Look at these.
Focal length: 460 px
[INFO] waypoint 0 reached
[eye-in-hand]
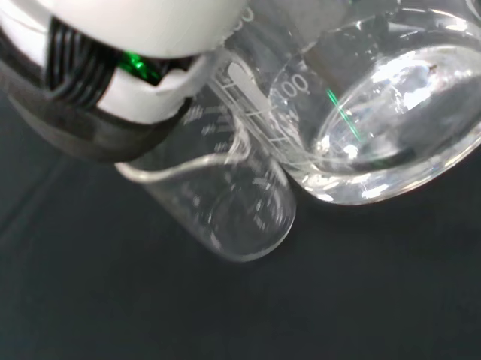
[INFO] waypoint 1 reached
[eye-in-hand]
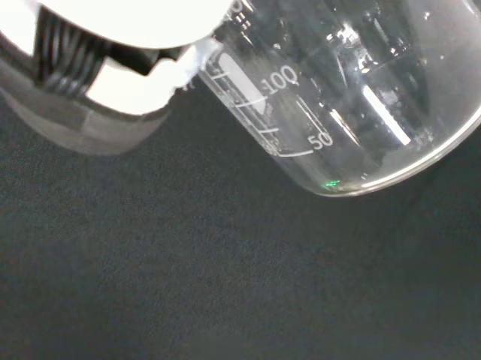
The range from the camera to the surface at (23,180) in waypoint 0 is 41 centimeters.
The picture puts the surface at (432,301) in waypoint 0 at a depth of 22 centimeters.
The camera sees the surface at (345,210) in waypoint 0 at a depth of 27 centimeters.
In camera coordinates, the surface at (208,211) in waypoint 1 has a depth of 29 centimeters.
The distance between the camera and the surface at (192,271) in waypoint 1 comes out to 30 centimeters.
